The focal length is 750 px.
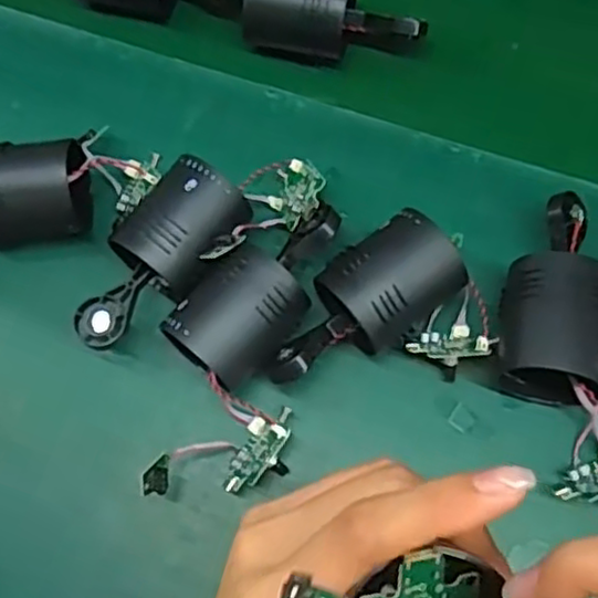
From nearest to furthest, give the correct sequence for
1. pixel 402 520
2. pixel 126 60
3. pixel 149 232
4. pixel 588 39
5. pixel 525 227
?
1. pixel 402 520
2. pixel 149 232
3. pixel 525 227
4. pixel 126 60
5. pixel 588 39

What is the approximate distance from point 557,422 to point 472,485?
251 mm

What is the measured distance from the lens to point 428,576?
193 mm

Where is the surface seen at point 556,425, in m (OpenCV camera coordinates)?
(0.140, 0.068, 0.413)

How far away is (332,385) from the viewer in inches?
16.79

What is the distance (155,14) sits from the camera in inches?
20.32

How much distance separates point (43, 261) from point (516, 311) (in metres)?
0.28

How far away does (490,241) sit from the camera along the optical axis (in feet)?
1.48

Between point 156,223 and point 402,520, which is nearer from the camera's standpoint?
point 402,520

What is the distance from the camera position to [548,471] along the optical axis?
407mm

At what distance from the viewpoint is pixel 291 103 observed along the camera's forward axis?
494 mm

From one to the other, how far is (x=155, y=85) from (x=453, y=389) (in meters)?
0.28

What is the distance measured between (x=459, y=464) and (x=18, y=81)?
0.38m

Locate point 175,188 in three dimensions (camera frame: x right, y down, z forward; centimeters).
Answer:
(-6.8, -6.1, 40.8)

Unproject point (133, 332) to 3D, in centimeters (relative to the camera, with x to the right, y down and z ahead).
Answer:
(-9.7, 1.9, 43.5)

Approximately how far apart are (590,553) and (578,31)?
483 millimetres

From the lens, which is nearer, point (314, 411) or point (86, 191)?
point (314, 411)

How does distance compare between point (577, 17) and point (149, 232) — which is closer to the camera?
point (149, 232)

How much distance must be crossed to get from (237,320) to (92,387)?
109 mm

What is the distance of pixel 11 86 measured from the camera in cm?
50.2

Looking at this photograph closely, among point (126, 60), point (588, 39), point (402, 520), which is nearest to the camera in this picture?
point (402, 520)

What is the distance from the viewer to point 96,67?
0.50 m

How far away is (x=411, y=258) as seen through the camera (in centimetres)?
39.0
